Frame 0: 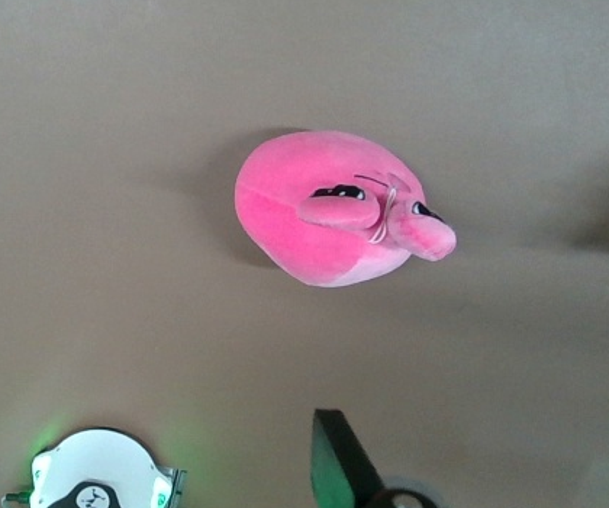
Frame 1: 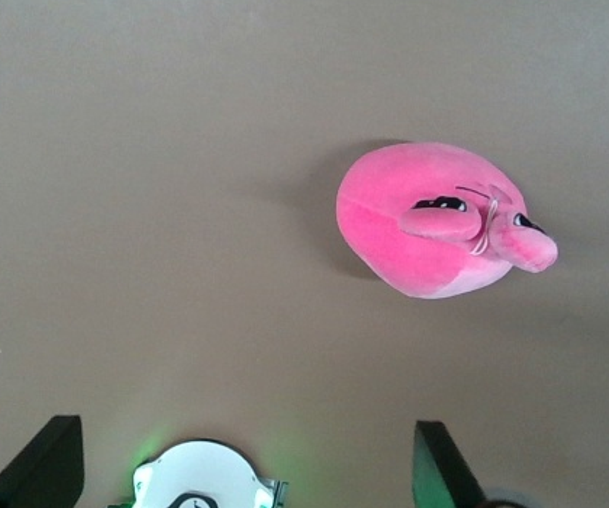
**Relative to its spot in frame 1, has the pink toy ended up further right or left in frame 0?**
left

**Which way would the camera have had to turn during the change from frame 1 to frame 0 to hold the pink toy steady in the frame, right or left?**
left

